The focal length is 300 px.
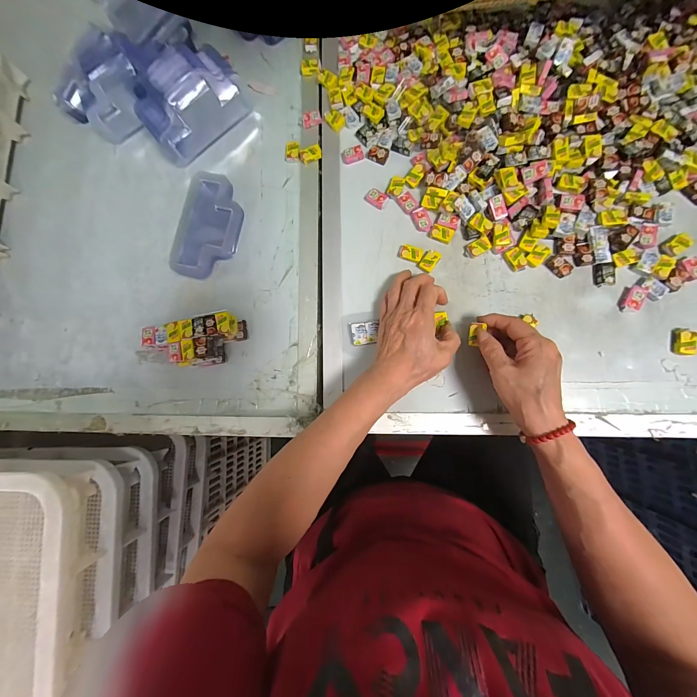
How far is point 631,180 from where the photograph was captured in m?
0.34

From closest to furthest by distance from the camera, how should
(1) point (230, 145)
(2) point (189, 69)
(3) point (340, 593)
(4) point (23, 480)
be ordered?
(3) point (340, 593) → (4) point (23, 480) → (2) point (189, 69) → (1) point (230, 145)

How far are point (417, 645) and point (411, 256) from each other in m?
0.36

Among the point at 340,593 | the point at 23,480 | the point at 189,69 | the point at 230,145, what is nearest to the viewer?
the point at 340,593

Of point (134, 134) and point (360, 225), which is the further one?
point (134, 134)

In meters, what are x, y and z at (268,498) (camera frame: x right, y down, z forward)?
(-0.069, 0.131, 0.257)

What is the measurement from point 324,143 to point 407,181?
5.23 inches

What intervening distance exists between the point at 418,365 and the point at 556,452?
0.449 ft

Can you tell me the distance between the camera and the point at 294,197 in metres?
0.41

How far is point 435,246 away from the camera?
1.228 ft

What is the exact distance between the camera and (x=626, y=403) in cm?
32.9

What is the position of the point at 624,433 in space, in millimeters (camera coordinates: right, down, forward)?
(301, 93, 324)

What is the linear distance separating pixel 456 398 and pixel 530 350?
0.334 feet

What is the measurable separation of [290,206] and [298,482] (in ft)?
1.14

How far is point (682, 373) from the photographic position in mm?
328

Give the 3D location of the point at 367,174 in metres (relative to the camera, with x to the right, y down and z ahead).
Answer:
(0.025, -0.232, 0.394)

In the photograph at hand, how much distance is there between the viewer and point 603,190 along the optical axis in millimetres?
335

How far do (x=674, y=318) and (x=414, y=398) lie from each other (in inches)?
11.94

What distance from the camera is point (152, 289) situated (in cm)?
41.9

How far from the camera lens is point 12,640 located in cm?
36.4

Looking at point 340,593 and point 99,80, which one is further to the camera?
point 99,80

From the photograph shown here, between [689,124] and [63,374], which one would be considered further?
[63,374]

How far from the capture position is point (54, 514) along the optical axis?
326mm
